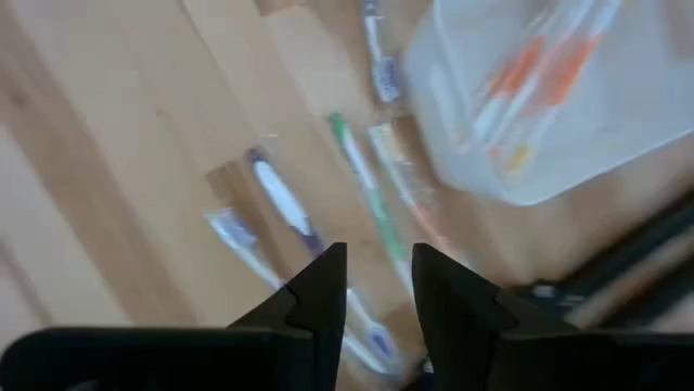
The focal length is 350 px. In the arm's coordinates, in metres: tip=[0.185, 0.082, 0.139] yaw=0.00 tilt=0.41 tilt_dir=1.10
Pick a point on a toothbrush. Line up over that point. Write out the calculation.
Toothbrush: pixel (341, 128)
Going straight down, the gripper lands at: (321, 221)
Error right in the picture ≈ 0.014 m
Error up in the picture ≈ 0.069 m
Picture right, in the arm's axes = (cos(yaw), sin(yaw)) = (cos(0.00), sin(0.00)) = (1.000, 0.000)
Picture up, in the arm's axes = (-sin(yaw), cos(yaw)) = (0.000, 1.000)
Move = error right · picture right + error up · picture up = 0.014 · (1.000, 0.000) + 0.069 · (0.000, 1.000) = (0.014, 0.069) m
Target = tip + move = (0.185, 0.082) + (0.014, 0.069) = (0.199, 0.151) m
Length of the move = √(0.014² + 0.069²) = 0.070 m
Lined up already (within 0.02 m)? 0.070 ≥ 0.02, so no
